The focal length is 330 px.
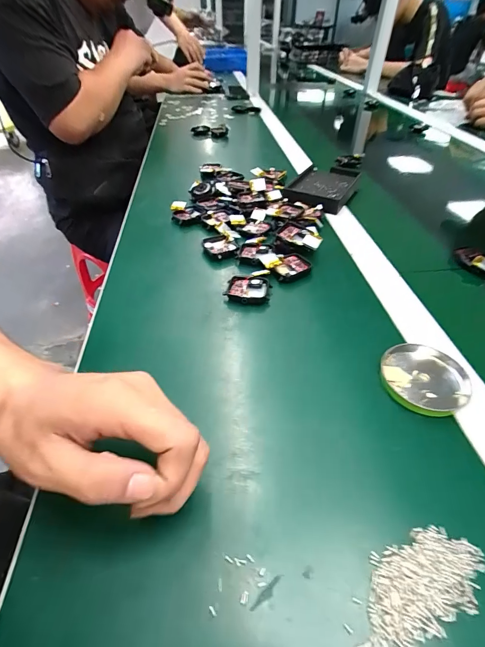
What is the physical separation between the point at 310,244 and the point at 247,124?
2.322 feet

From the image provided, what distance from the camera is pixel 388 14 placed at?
1.150 meters

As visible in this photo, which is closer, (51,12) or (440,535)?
(440,535)

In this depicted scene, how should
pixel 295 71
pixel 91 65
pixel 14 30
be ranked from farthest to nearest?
pixel 295 71
pixel 91 65
pixel 14 30

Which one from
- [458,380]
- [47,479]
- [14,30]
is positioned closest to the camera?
[47,479]

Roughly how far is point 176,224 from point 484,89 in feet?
3.171

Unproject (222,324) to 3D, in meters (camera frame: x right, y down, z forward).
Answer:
(-0.020, 0.001, 0.327)

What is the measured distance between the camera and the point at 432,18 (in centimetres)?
149.8

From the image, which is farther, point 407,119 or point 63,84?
point 407,119

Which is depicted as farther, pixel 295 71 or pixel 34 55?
pixel 295 71

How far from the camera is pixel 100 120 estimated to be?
693 millimetres

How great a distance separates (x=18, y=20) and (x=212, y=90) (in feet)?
2.043

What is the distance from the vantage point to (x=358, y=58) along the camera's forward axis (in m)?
1.591

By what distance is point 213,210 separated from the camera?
486mm

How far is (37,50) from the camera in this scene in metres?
0.626

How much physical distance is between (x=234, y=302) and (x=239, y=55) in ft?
5.724

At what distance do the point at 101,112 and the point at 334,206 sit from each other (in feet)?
1.776

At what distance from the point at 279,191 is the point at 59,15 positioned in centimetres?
59.0

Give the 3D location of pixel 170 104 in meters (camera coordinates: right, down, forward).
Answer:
(-0.237, -0.724, 1.086)

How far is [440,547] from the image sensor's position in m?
0.187

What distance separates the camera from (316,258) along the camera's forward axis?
419mm

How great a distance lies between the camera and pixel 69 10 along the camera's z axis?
0.691m

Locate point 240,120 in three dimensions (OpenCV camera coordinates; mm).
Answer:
(-7, -561, 912)
